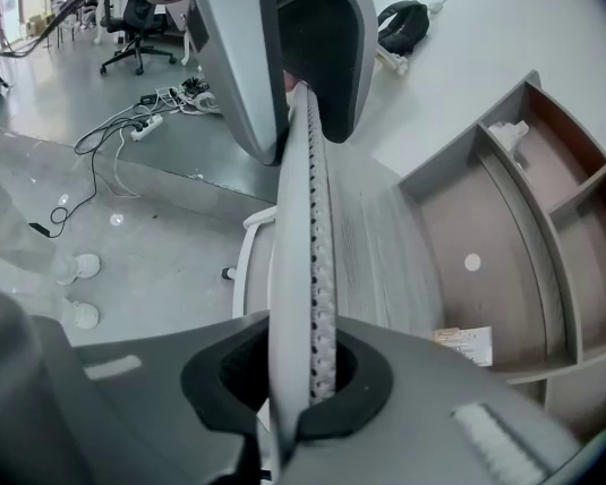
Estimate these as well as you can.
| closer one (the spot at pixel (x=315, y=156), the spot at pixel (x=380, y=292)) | The spot at pixel (x=315, y=156) |
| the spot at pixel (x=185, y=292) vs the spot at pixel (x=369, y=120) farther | The spot at pixel (x=369, y=120) |
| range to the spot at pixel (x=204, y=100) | 71.4cm |
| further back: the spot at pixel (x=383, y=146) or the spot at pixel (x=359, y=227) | The spot at pixel (x=383, y=146) |
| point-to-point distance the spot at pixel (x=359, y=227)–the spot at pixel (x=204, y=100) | 112.1cm |
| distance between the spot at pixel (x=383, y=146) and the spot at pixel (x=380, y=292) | 84.2cm |
